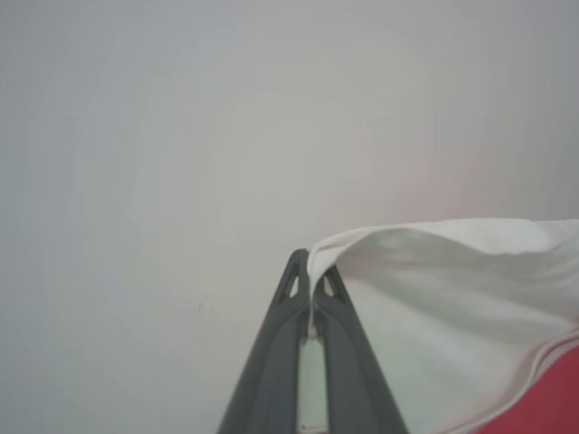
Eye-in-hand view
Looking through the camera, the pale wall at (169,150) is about 31.5 centimeters away.
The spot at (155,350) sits 33.1 centimeters from the camera.
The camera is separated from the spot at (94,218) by 31.3 centimeters.
